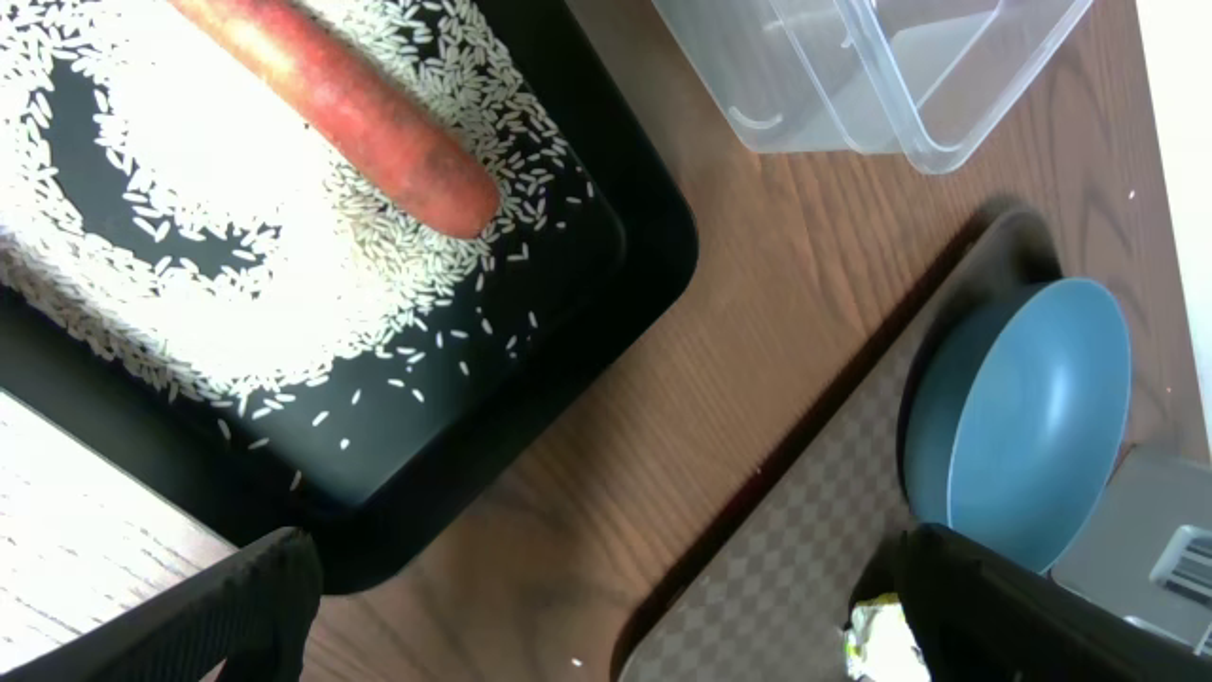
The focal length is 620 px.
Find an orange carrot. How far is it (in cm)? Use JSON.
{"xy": [334, 105], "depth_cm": 18.2}
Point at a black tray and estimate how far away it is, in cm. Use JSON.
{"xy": [589, 285], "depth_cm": 26.0}
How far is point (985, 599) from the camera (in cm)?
7.6
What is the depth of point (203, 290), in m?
0.195
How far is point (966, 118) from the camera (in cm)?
22.4
